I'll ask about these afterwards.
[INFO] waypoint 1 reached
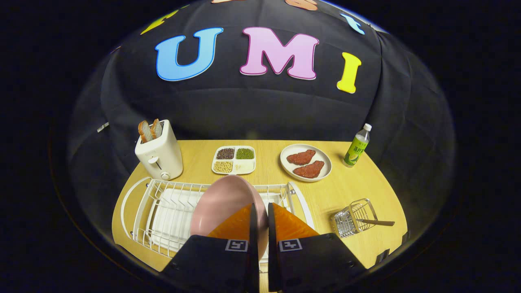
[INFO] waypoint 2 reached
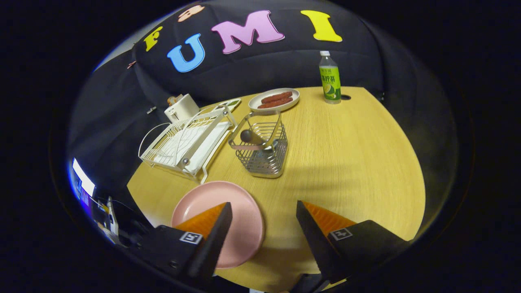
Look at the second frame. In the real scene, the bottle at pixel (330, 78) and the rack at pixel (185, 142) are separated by 582 millimeters, point to point.
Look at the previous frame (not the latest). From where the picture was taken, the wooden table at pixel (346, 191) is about 383 millimeters away.
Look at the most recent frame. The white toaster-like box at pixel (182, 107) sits 545 millimeters from the camera.
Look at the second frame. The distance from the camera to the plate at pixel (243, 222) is 188 millimeters.
